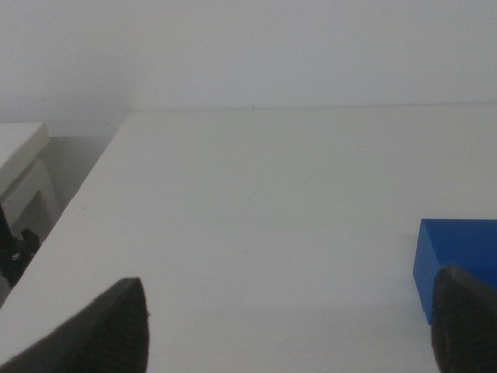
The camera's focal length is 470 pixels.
What side-to-side motion aligns the claw with the blue cube located at (466, 244)? (Unit: cm) Tell me briefly.
For the blue cube located at (466, 244): 11.6 centimetres right.
Along the approach direction, how far is the blue cube located at (466, 244) past the fingertips? (Unit: cm) Tell me briefly.
16.6 centimetres ahead.
